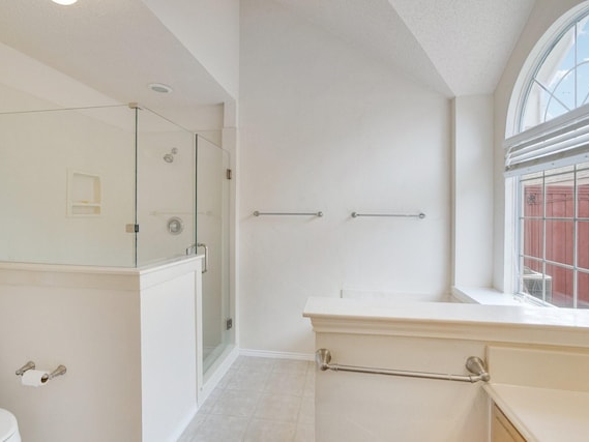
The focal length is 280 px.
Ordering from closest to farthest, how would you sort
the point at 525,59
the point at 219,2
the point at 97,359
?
the point at 97,359 → the point at 525,59 → the point at 219,2

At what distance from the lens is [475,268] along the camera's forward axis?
2164 millimetres

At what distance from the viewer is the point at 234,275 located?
2.53 m

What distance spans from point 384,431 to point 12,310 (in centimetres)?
178

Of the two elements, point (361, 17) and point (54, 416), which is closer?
point (54, 416)

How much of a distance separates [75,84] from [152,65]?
0.64m

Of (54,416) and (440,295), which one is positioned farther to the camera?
(440,295)

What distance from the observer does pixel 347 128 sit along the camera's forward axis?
2.38 meters

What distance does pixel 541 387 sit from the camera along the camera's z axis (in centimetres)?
84

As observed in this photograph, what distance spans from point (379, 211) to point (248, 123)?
137 centimetres

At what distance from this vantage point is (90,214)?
6.35ft

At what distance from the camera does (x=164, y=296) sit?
1514 mm

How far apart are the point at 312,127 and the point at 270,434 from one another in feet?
7.27

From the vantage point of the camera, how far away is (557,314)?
0.90 metres

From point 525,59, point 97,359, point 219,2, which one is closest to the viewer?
point 97,359

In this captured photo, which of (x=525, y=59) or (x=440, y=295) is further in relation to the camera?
(x=440, y=295)

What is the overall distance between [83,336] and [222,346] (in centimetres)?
130

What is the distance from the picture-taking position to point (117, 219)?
1776 mm

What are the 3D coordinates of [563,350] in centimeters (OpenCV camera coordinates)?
(81, 39, 84)

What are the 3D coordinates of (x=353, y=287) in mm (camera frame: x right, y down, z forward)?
(503, 563, 2388)

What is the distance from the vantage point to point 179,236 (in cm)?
206

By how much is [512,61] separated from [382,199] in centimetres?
122

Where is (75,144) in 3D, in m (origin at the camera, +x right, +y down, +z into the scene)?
(-1.50, -0.52, 1.94)
